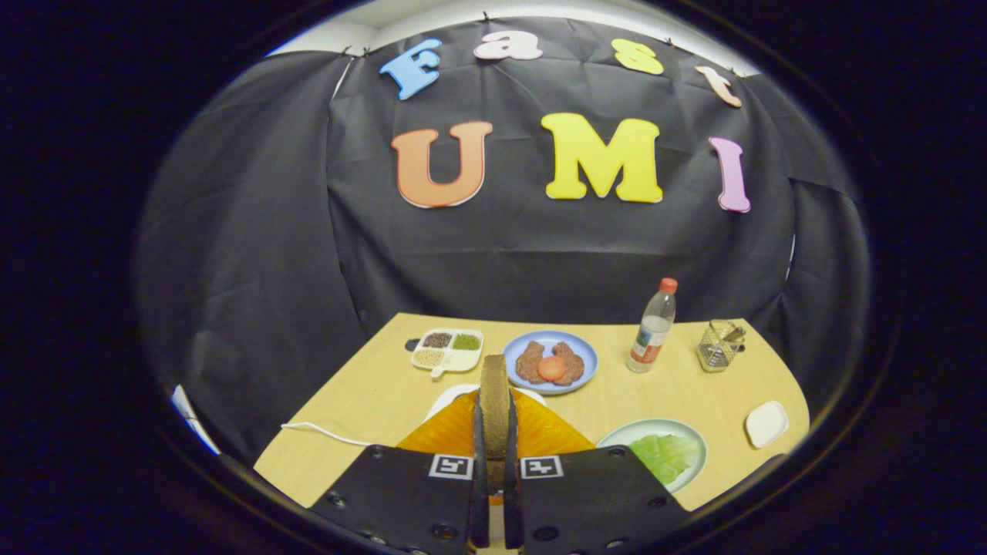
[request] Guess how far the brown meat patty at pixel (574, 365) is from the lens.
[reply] ~48.3 cm
